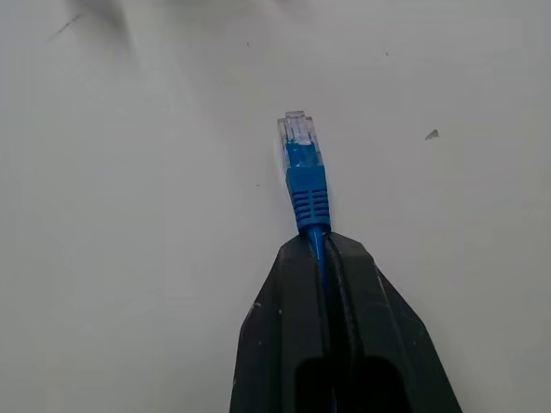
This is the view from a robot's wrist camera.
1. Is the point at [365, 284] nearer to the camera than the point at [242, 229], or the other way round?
point at [365, 284]
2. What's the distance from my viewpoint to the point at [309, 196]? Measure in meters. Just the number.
0.102
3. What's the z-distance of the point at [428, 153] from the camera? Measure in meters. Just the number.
0.129
